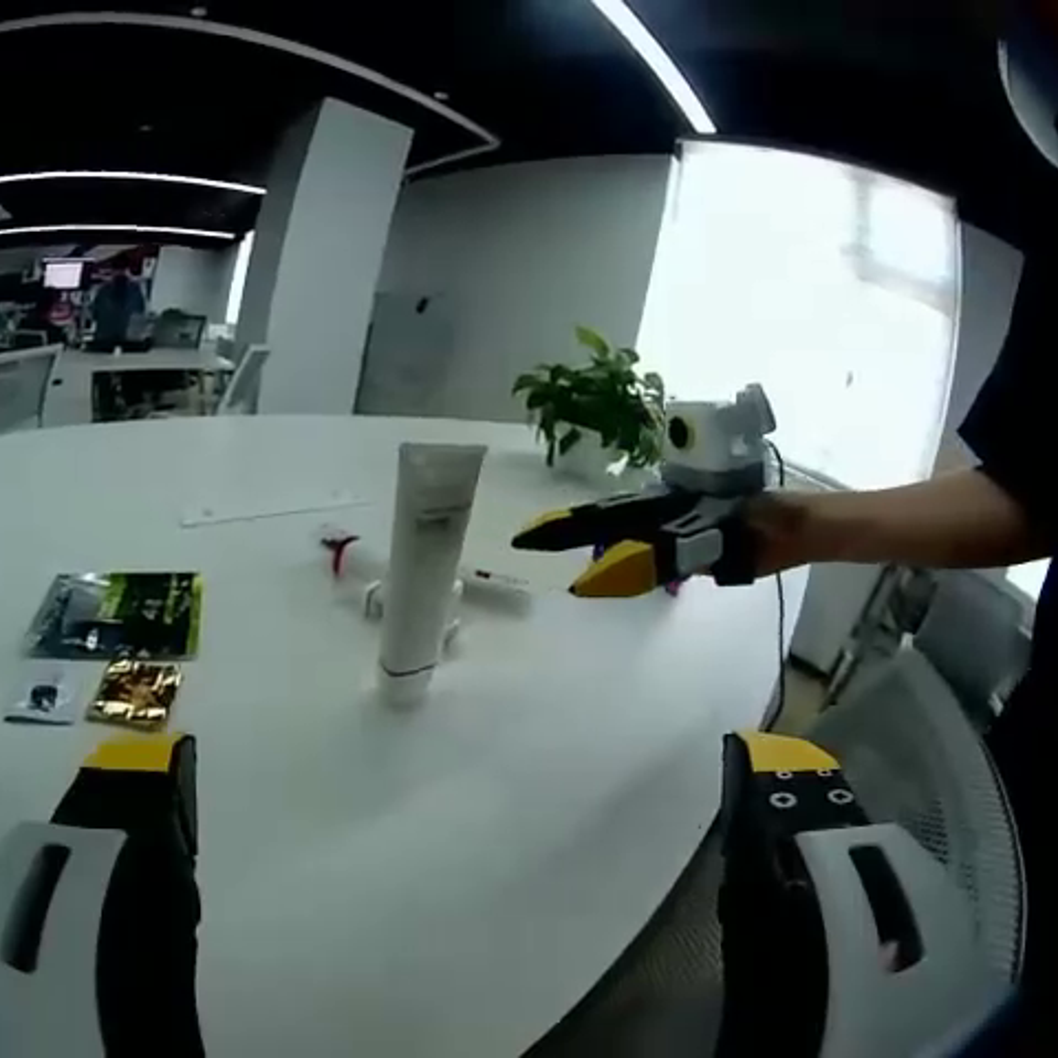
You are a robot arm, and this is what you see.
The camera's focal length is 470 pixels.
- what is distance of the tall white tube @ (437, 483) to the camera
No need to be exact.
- Roughly 26 cm
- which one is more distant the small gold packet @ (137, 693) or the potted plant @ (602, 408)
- The potted plant
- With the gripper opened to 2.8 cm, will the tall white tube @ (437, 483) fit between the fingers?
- No
